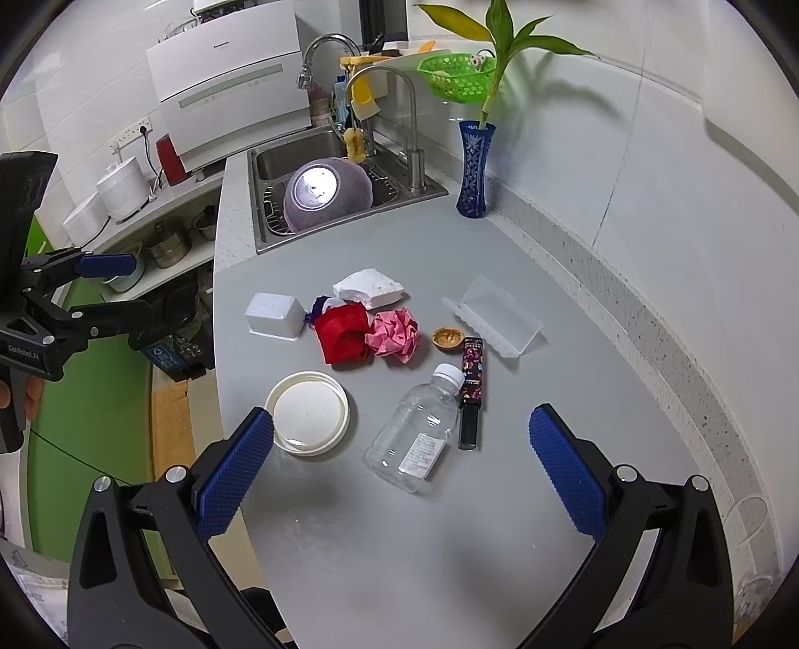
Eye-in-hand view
Fingers open to 3 cm. Is the red cloth at pixel (342, 330) too wide for them? Write 1 for yes and 0 for no.

1

Where the round white lid at pixel (445, 370) currently is, that's where the pink paper at pixel (395, 334) should go; what's the move in the camera's left/right, up/down and forward/back directions? In centimeters, please.

right by 5 cm, down by 3 cm and back by 4 cm

what move in the camera's directions, left/right, up/down and forward/back, gets the round white lid at pixel (445, 370) to where the red cloth at pixel (342, 330) is? In centimeters, please.

left by 11 cm, up by 4 cm and forward by 2 cm

Looking through the camera, how would the pink paper at pixel (395, 334) have to move, left/right, up/down and forward/back, to end up at the white tissue at pixel (367, 287)? In centimeters, please.

left by 4 cm, up by 6 cm and forward by 4 cm

